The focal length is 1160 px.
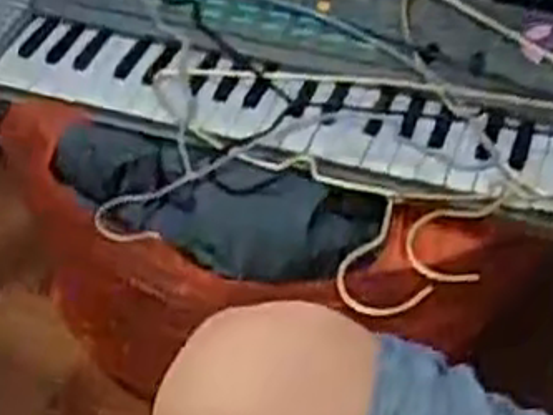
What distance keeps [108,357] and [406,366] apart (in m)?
0.389

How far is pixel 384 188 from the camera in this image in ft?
2.541

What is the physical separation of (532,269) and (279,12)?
0.297 metres

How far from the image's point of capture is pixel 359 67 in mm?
852

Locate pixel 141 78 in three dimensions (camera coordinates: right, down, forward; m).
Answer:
(-0.101, -0.097, 0.877)

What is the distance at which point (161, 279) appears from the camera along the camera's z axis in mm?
778

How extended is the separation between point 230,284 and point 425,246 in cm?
13.4

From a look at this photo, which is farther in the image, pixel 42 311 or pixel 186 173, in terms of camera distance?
pixel 42 311

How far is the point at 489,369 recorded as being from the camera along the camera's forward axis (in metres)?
0.757

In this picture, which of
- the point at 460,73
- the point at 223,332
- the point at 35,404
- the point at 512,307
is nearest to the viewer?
the point at 223,332

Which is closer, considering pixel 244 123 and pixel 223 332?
pixel 223 332

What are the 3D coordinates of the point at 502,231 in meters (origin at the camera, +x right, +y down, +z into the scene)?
(0.149, 0.016, 0.764)

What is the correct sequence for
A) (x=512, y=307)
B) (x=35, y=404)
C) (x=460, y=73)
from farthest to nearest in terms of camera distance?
(x=35, y=404)
(x=460, y=73)
(x=512, y=307)

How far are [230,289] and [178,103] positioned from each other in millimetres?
163

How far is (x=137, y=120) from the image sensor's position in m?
0.862

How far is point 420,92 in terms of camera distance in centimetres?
82.7

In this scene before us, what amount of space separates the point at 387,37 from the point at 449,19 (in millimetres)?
48

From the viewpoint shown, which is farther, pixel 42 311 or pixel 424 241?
pixel 42 311

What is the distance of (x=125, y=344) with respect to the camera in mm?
824

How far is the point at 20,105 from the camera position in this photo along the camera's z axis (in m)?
0.855

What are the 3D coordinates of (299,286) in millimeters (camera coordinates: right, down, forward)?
(16, 53, 783)

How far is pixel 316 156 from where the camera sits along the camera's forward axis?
2.637 ft

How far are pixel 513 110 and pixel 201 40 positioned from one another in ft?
0.806
